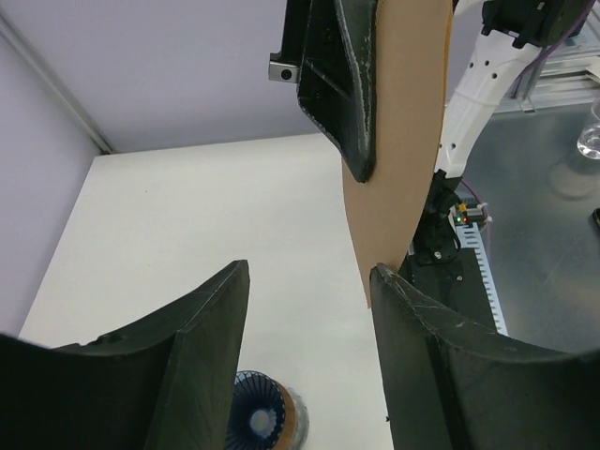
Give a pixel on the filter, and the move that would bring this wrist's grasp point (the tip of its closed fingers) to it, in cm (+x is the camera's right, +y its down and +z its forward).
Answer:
(398, 159), offset (3.3, -4.3, -1.9)

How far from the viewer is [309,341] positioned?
1.962ft

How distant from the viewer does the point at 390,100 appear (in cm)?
13.6

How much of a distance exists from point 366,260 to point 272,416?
395 mm

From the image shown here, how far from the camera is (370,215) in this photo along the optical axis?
153 mm

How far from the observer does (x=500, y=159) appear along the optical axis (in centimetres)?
73.3

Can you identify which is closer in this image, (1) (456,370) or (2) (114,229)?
(1) (456,370)

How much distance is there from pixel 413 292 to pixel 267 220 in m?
0.642

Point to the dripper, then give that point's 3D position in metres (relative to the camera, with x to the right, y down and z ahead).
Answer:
(251, 420), at (-0.069, 0.253, 0.472)

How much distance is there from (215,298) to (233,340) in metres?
0.028

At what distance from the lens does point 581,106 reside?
30.45 inches

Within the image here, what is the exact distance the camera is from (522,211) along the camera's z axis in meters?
0.662

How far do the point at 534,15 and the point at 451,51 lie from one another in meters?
0.367

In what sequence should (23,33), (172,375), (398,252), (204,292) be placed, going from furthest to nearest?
1. (23,33)
2. (398,252)
3. (204,292)
4. (172,375)

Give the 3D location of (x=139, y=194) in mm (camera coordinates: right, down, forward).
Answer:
(-379, -71, 835)

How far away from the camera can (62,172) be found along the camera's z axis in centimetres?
83.5

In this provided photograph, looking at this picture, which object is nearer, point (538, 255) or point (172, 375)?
point (172, 375)

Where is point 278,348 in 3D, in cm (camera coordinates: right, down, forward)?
(-4.2, 20.1, 60.0)

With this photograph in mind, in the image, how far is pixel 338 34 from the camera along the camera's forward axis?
0.182 metres
